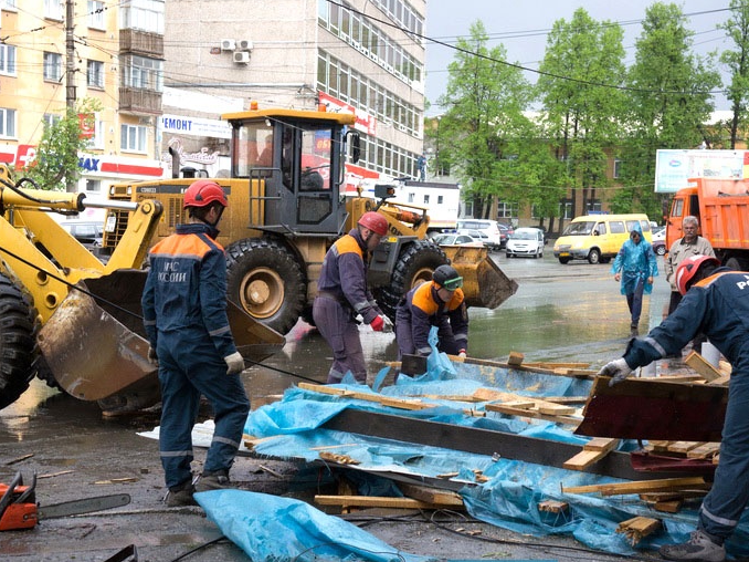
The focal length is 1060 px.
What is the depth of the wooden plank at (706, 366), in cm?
694.1
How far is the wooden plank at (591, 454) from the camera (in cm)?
561.3
